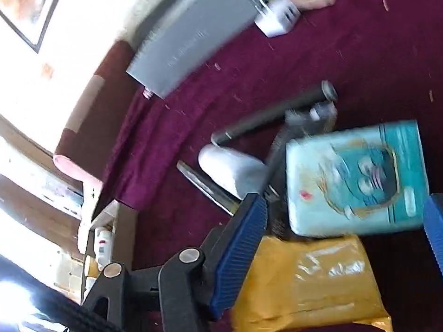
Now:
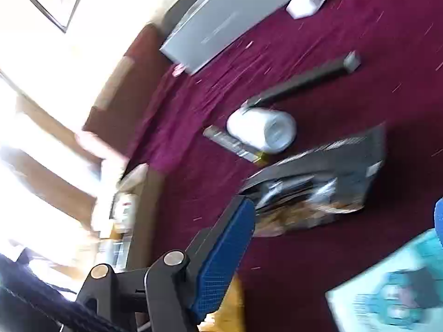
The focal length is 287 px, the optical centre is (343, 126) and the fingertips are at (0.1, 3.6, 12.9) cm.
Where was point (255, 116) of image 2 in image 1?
[226, 157]
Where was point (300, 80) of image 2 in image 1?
[275, 109]
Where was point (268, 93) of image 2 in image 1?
[241, 123]
